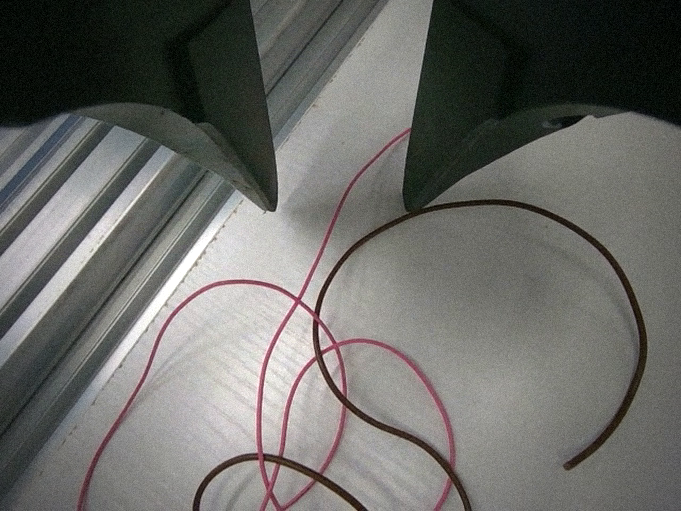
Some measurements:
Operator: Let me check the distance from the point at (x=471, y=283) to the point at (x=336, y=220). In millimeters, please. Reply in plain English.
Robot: Measured in 3D, the distance from the point at (x=471, y=283) to the point at (x=336, y=220) is 51 millimeters.
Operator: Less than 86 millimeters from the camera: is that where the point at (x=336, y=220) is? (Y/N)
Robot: N
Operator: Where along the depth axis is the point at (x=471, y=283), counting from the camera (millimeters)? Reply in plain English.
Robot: Looking through the camera, the point at (x=471, y=283) is about 132 millimeters away.
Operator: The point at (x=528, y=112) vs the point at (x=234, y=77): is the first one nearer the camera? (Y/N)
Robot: Y
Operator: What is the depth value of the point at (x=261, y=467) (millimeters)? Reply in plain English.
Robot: The point at (x=261, y=467) has a depth from the camera of 117 millimeters.
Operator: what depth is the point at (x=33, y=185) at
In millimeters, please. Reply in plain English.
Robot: From the lens, the point at (x=33, y=185) is about 178 millimeters away.
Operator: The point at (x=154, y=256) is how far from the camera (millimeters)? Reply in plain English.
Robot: The distance from the camera to the point at (x=154, y=256) is 156 millimeters.
